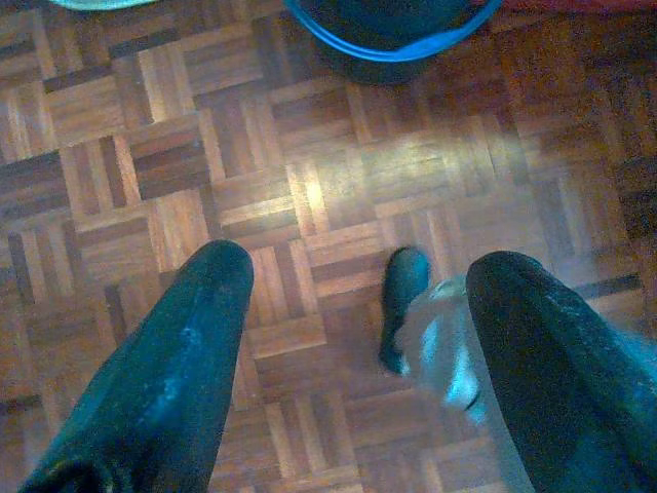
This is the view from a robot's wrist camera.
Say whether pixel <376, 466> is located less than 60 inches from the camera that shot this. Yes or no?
yes
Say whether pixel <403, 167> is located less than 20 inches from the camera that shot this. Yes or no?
no
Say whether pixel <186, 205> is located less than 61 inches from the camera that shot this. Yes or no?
yes
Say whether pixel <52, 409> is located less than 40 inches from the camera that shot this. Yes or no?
yes
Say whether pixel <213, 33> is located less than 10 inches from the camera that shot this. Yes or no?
no
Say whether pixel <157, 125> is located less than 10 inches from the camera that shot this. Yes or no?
no
